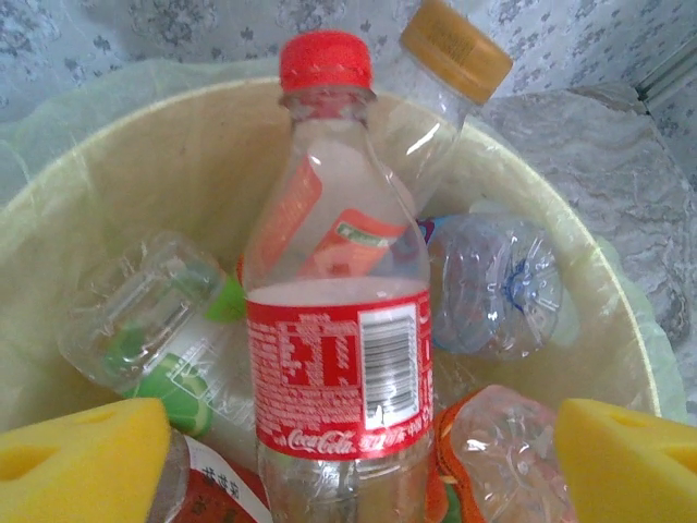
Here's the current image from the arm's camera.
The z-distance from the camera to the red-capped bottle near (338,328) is 11.7 centimetres.
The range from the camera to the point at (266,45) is 39.5 centimetres.
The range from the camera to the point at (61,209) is 14.5 centimetres.
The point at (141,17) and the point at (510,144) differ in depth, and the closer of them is the point at (141,17).
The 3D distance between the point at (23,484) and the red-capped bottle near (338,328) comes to 7.2 centimetres.
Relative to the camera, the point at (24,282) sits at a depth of 14.5 centimetres.
